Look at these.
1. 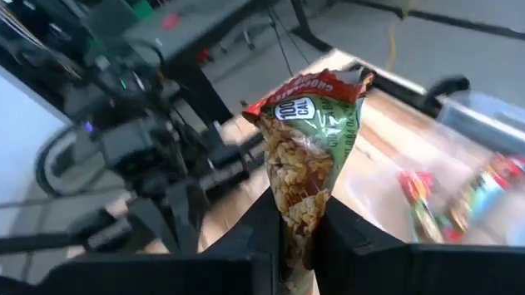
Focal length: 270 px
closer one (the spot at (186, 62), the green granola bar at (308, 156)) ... green granola bar at (308, 156)
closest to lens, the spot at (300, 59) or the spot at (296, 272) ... spot at (296, 272)
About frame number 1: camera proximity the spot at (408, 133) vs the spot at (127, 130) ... spot at (127, 130)
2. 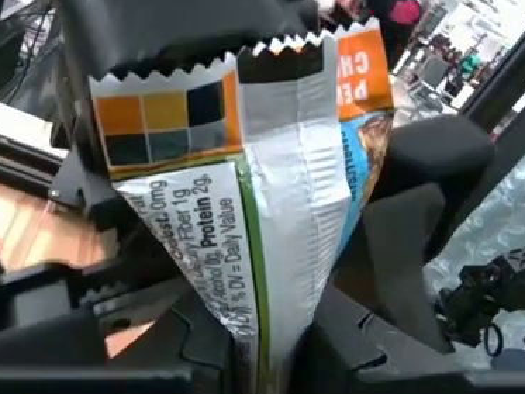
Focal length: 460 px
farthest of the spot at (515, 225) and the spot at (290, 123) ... spot at (515, 225)
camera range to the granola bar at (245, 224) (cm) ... 6.7
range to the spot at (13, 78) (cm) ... 203.5
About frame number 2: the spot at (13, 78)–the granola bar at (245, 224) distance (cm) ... 235.7
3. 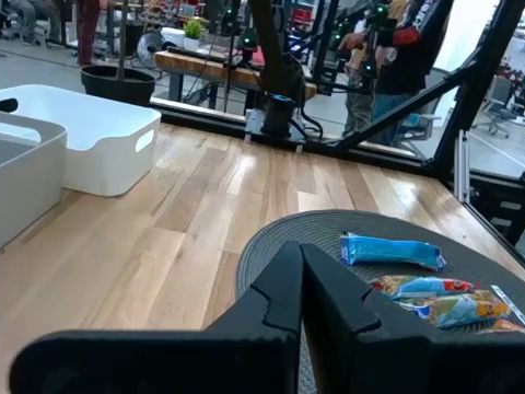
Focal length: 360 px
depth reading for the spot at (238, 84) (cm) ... 181.5
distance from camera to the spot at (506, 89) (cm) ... 336.7
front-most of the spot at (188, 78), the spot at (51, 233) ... spot at (51, 233)
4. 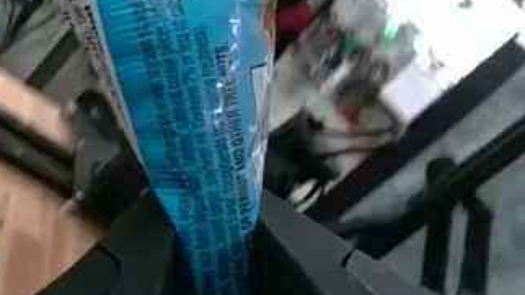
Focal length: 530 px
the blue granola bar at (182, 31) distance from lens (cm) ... 7.7
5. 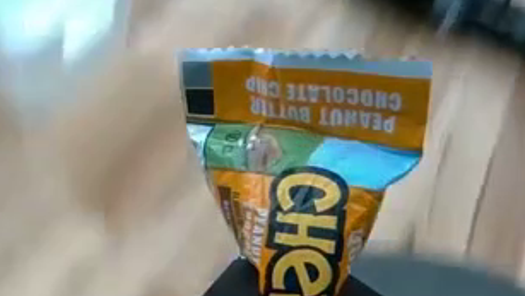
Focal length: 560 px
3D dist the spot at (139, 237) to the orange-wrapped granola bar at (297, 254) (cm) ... 30.6
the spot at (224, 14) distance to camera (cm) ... 55.9
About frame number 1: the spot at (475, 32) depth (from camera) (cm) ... 164.2
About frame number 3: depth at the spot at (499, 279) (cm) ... 41.7
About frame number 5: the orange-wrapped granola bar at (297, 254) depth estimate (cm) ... 8.6
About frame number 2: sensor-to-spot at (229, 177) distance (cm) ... 6.6
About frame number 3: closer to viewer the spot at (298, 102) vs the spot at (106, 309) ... spot at (106, 309)
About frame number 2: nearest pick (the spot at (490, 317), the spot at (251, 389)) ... spot at (251, 389)
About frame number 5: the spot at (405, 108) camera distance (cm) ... 8.6
